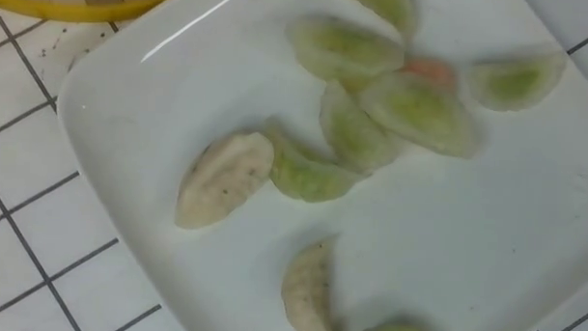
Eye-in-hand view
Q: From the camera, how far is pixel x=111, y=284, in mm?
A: 424 mm
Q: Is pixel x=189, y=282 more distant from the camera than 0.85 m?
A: no
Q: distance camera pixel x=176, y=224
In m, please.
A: 0.419 m
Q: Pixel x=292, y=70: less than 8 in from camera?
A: no
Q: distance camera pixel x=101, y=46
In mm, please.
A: 428 mm
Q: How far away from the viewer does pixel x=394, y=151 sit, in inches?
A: 16.9 in
